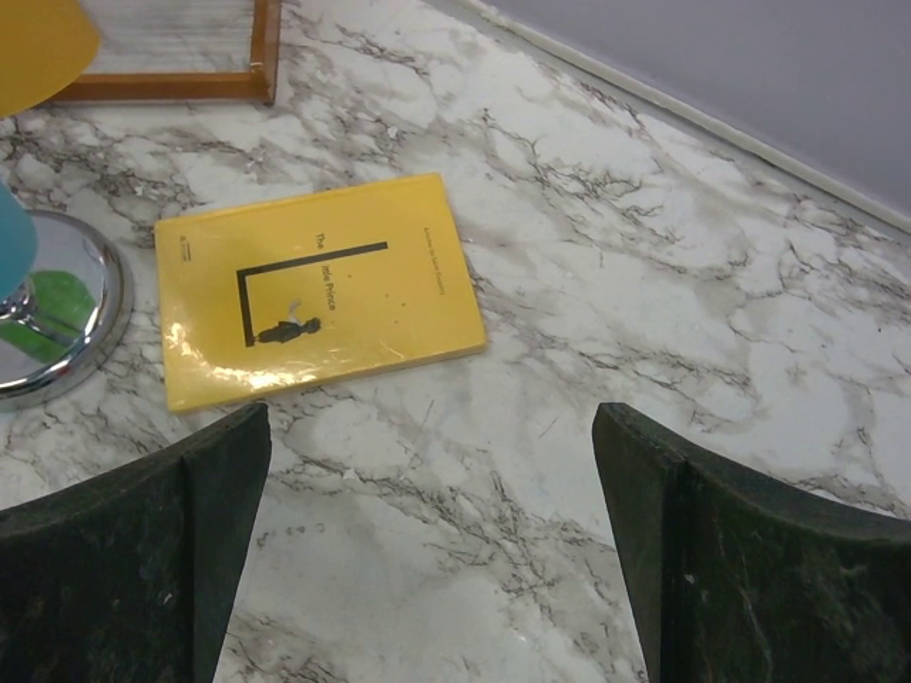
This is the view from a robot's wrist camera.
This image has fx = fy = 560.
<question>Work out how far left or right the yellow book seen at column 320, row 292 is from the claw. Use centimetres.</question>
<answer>Should be 8.7 cm left.</answer>
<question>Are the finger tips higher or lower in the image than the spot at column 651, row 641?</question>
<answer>In the image, the finger tips appear higher than the spot at column 651, row 641.</answer>
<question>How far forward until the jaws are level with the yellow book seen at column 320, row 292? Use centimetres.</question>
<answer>Around 20.0 cm forward.</answer>
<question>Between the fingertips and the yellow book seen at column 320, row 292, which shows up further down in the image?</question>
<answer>The fingertips are further down in the image.</answer>
